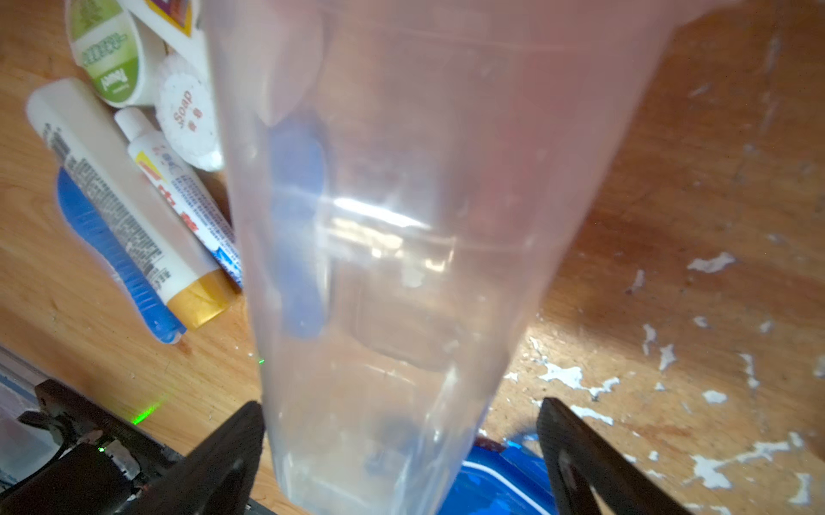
The side of the gripper that the white bottle cap at [135, 125] is on is the left.
The vertical component of the white bottle cap at [135, 125]'s offset from the gripper axis, in the wrist image, is 3 inches up.
The gripper's remaining advance to be level with the white bottle cap at [135, 125] is 3 inches.
